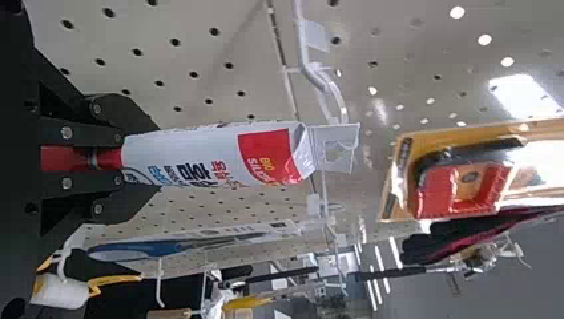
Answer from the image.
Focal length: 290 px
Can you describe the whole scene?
A black gripper holds a white tube with a red label in front of a white board full of holes. Packaged items and tools hang around it, including one in orange packaging with a red and black object. Bright lights show in the background.
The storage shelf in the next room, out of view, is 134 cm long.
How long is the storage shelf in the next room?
134 cm
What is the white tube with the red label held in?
It is held in the jaws of the black gripper on the left.
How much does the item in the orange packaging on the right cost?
I can't tell its price from the photo.
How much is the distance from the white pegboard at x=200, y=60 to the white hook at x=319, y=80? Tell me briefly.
Roughly 12.7 centimetres.
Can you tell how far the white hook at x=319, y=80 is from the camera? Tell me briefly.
About 12.2 centimetres.
